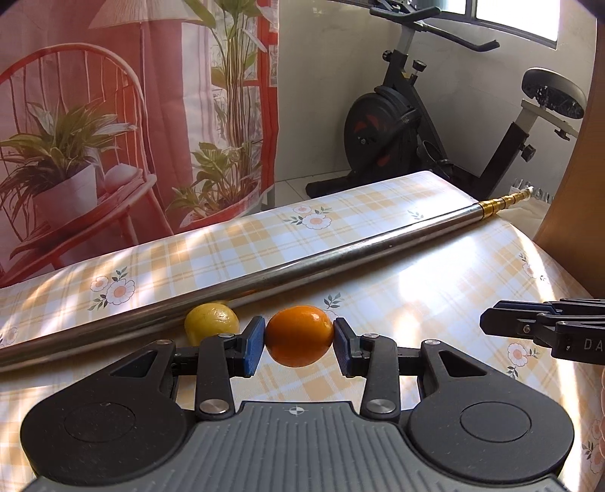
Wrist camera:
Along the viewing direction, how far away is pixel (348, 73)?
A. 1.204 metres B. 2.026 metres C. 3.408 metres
A
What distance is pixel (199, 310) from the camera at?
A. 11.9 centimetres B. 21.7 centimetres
B
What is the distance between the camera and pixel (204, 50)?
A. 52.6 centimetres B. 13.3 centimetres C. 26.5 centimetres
A
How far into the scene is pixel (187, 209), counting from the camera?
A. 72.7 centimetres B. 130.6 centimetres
A
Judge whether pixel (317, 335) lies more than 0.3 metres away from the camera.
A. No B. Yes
A
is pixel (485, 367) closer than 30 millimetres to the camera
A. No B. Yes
A
